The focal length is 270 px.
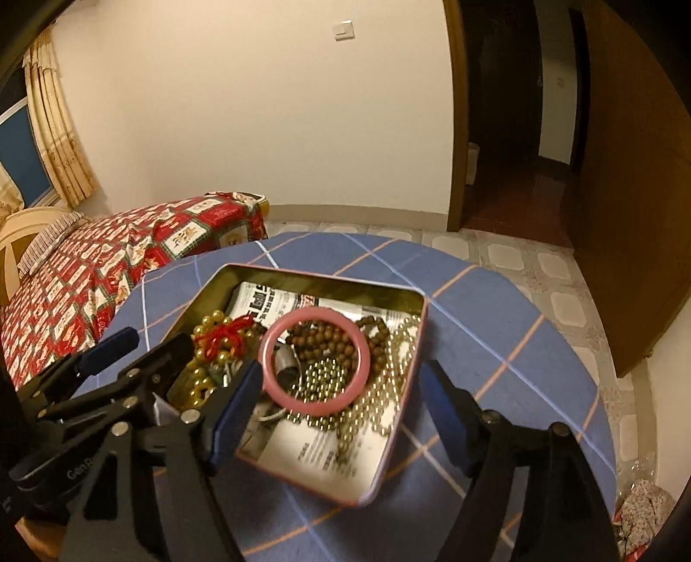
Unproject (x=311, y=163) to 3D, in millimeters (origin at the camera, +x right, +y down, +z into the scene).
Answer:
(-134, -682, 1246)

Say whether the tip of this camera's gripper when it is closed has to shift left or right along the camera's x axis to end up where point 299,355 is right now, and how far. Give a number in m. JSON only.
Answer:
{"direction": "left", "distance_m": 0.029}

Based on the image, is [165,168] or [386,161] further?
[165,168]

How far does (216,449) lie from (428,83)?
1238 millimetres

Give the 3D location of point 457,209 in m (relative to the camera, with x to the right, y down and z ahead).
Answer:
(0.607, -0.437, 1.196)

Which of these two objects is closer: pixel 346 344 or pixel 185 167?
pixel 346 344

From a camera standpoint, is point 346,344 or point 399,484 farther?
point 346,344

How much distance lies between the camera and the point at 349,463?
0.480 ft

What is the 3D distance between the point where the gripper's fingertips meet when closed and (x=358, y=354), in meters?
0.053

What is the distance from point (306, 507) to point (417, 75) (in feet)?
4.171

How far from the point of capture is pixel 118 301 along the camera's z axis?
31.2 centimetres

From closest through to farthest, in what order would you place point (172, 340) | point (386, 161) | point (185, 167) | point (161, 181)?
point (172, 340) < point (386, 161) < point (185, 167) < point (161, 181)

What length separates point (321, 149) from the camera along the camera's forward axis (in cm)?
117.2

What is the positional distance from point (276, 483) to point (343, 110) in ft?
4.218

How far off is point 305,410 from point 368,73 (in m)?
1.225

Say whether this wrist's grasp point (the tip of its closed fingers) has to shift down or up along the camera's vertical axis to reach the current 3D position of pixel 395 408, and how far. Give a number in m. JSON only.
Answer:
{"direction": "down", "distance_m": 0.041}

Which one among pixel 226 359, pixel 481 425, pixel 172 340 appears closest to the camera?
pixel 481 425

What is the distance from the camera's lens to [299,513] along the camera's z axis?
0.127m

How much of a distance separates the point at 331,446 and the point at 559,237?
5.619ft

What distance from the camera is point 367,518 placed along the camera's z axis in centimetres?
12.0

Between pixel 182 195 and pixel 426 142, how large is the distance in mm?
1693

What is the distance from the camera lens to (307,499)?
0.134 meters

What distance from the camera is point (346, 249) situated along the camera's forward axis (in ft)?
0.955

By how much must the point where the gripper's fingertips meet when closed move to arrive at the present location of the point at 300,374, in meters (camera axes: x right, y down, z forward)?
(-0.027, 0.020, 0.053)

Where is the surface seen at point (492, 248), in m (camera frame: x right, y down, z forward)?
(0.780, -0.235, 1.154)

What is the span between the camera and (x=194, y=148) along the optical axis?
131.4 centimetres

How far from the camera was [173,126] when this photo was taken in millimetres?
1199
